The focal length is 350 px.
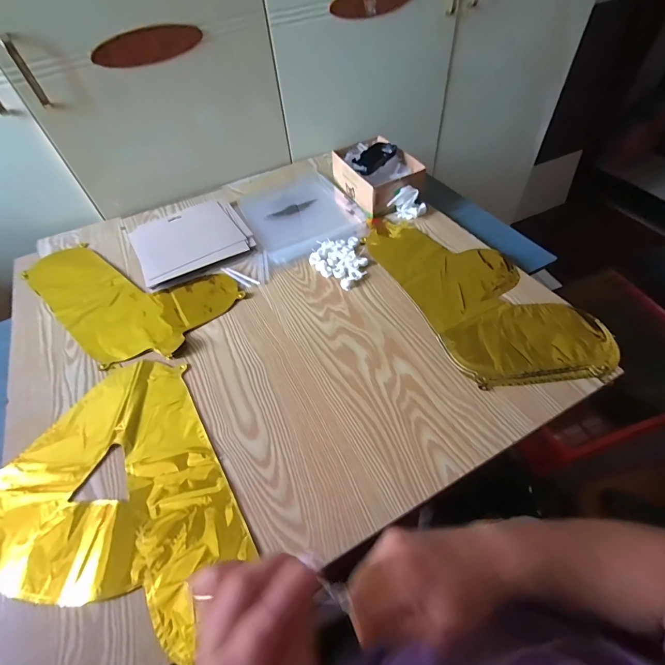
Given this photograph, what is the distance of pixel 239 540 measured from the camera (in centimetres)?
36.6

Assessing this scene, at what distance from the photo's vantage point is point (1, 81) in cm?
59.3

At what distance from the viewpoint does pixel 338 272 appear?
618mm

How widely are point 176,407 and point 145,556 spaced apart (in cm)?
17.5

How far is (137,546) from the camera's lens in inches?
14.67

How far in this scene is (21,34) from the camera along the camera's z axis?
1.815ft

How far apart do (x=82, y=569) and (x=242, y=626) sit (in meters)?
0.282

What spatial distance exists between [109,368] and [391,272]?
1.573ft

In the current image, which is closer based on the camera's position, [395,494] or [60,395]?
[395,494]

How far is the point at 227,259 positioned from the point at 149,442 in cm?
35.5

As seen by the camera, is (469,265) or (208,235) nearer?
(469,265)

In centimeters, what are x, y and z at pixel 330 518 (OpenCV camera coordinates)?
(-0.3, 20.3, 37.9)

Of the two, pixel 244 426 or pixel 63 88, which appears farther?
pixel 63 88

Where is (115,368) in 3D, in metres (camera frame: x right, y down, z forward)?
(-0.331, 0.056, 0.530)

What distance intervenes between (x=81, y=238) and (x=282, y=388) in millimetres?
608

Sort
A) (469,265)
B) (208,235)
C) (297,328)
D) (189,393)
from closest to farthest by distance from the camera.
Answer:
(189,393) → (297,328) → (469,265) → (208,235)

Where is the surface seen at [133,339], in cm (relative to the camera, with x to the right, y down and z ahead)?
(-32.0, 1.1, 55.8)

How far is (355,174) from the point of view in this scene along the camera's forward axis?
0.702 metres

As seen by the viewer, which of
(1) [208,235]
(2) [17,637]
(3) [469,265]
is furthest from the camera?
(1) [208,235]

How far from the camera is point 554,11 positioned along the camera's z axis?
4.453 feet

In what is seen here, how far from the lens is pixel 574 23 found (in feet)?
4.461

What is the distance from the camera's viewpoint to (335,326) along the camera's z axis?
1.796 ft

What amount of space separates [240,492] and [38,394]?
1.161 feet
